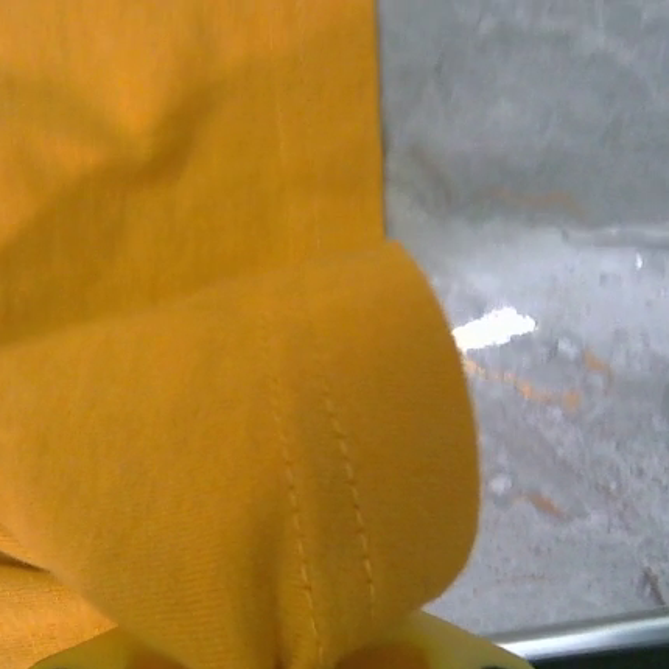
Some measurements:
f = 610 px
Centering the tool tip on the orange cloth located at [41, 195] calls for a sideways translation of 5cm to the left.
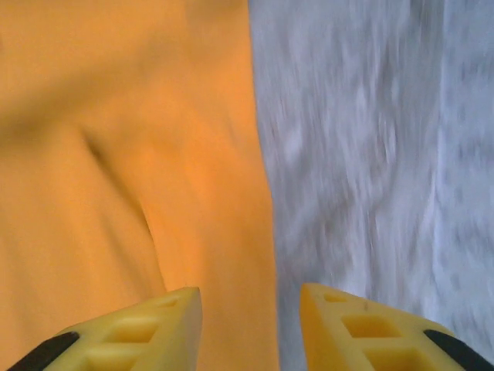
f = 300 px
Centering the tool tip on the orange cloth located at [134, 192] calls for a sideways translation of 7cm to the left.
